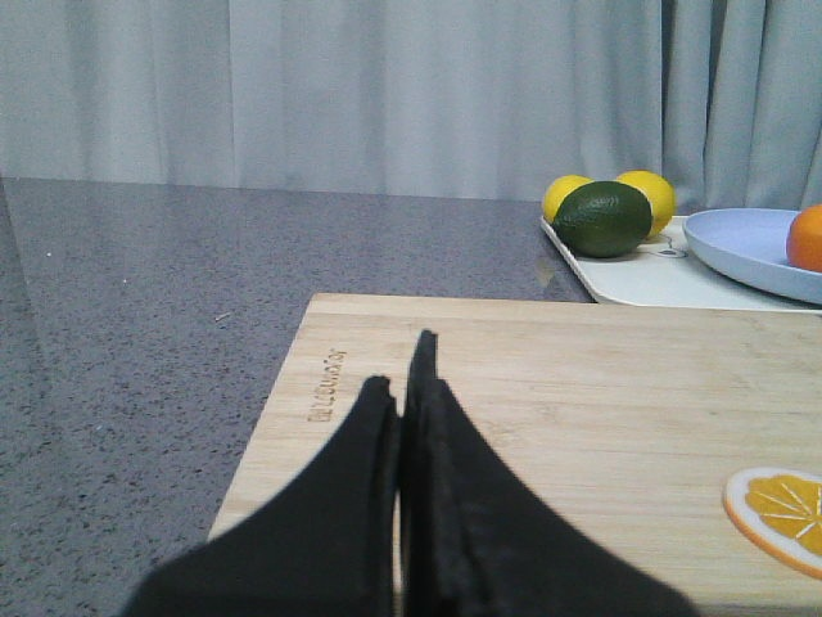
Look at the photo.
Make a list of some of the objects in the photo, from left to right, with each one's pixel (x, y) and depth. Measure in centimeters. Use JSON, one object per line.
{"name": "yellow lemon", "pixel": [555, 194], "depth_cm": 60.6}
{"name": "wooden cutting board", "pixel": [632, 424], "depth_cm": 28.0}
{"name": "yellow lemon", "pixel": [658, 190], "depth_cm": 59.4}
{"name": "white cutting board", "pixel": [663, 270], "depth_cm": 53.3}
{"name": "blue plate", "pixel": [746, 246], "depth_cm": 60.9}
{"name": "orange fruit", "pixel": [780, 510], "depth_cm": 22.4}

